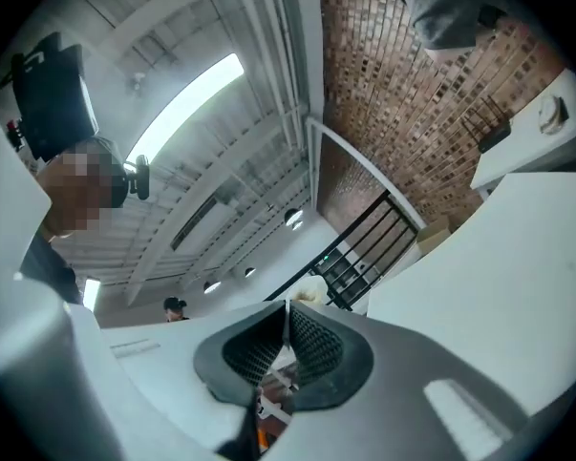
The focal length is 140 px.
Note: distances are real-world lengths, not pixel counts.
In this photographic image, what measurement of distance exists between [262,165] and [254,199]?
3.514ft

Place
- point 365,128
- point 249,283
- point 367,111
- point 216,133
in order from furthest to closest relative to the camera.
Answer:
point 249,283 → point 216,133 → point 365,128 → point 367,111

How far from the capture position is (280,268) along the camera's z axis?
4358mm

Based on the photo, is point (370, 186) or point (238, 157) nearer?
point (238, 157)

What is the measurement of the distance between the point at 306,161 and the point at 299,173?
0.347 m

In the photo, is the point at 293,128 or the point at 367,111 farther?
the point at 293,128

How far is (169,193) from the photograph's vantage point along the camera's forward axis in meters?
1.679

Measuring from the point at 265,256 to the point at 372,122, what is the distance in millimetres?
4075

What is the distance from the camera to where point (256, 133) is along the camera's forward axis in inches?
68.51

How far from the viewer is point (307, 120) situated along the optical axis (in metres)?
1.773

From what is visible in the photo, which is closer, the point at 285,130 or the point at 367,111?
the point at 367,111

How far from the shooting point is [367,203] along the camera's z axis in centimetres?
246.2

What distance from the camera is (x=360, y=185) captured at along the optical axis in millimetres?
2248

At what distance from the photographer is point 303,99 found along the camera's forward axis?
62.67 inches

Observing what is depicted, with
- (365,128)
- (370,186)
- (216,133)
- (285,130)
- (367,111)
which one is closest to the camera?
(367,111)

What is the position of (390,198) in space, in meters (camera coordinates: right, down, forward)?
(1.455, -0.471, 1.773)

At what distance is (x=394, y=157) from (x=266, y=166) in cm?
195.2

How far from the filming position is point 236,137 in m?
1.781

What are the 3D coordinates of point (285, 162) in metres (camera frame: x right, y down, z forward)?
(-0.067, -1.455, 2.932)

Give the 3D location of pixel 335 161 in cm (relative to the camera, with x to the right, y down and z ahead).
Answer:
(83.6, -122.0, 233.8)

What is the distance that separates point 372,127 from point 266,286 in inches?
176.86

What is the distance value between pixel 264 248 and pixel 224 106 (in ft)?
12.139

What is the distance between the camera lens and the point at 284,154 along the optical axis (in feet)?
7.811
